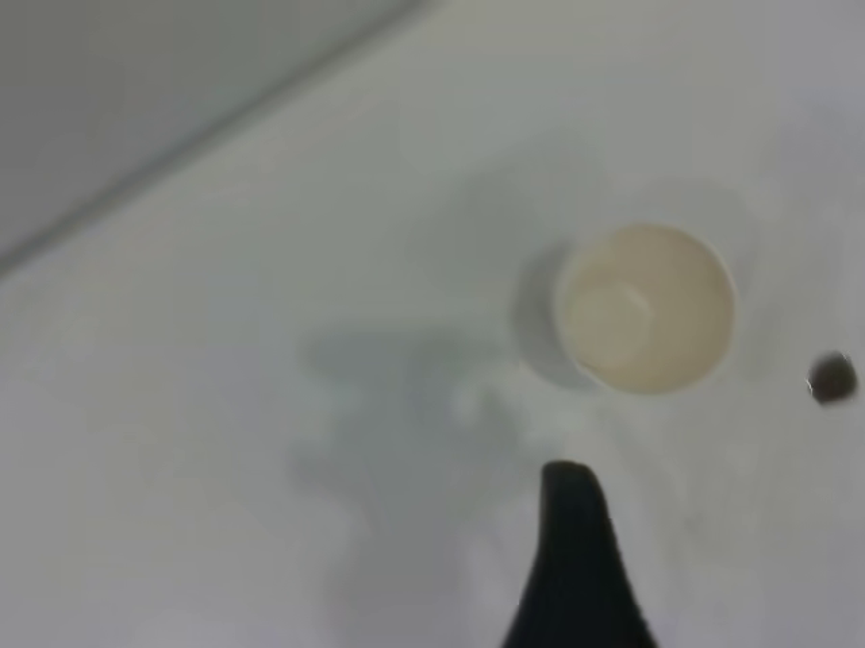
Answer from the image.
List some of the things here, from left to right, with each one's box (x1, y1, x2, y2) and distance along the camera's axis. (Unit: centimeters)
white cup: [553, 223, 738, 394]; 53.4 cm
small dark round object: [807, 352, 858, 405]; 53.0 cm

